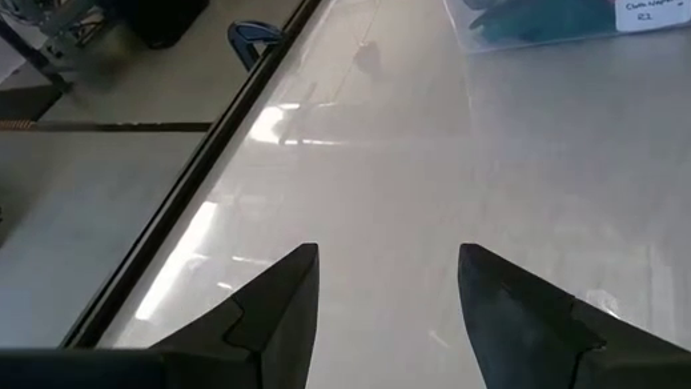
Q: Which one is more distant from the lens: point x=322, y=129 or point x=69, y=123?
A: point x=69, y=123
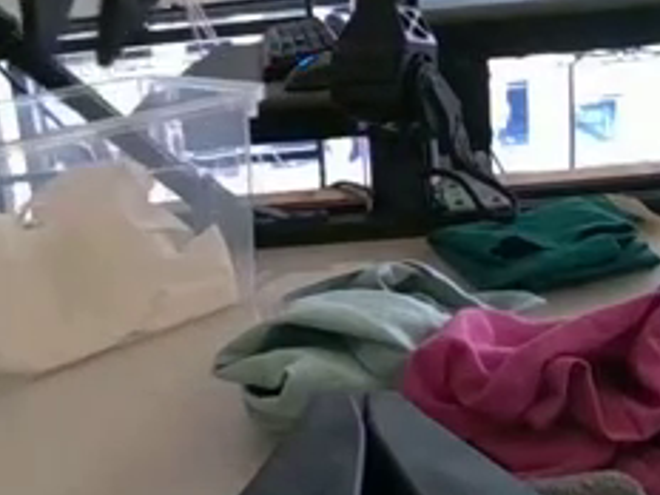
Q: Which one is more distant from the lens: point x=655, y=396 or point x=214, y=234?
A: point x=214, y=234
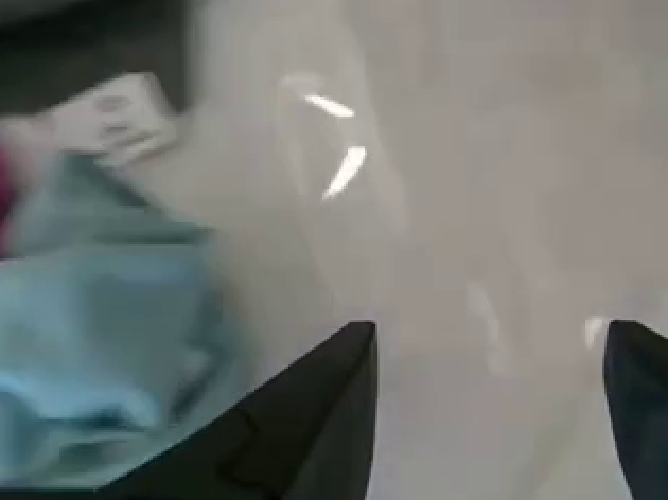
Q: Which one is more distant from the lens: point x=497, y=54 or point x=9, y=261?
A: point x=497, y=54
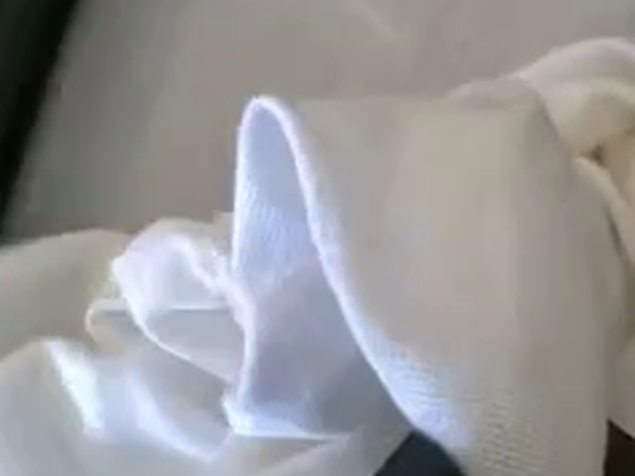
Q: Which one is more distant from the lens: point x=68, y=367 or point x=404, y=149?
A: point x=68, y=367
